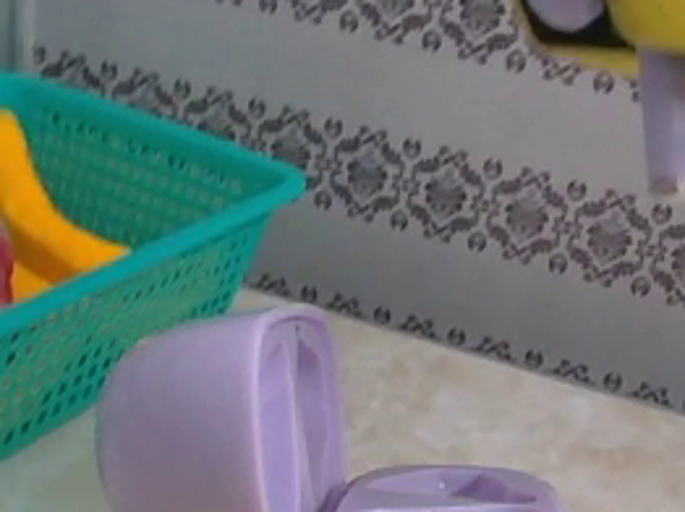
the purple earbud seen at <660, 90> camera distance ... 88 millimetres
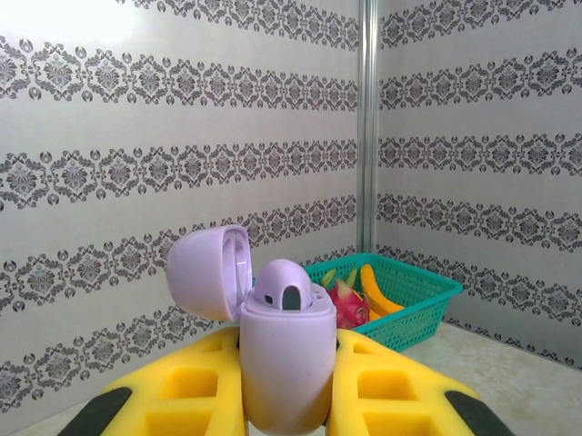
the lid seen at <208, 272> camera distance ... 75 millimetres
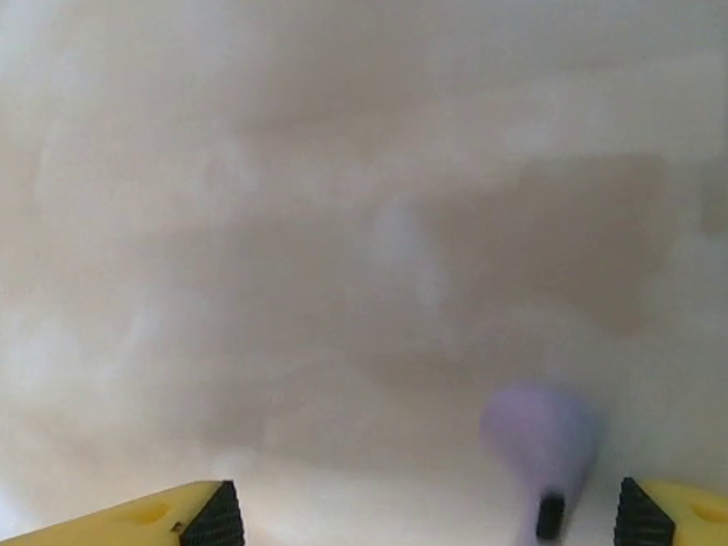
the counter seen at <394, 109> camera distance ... 98 millimetres
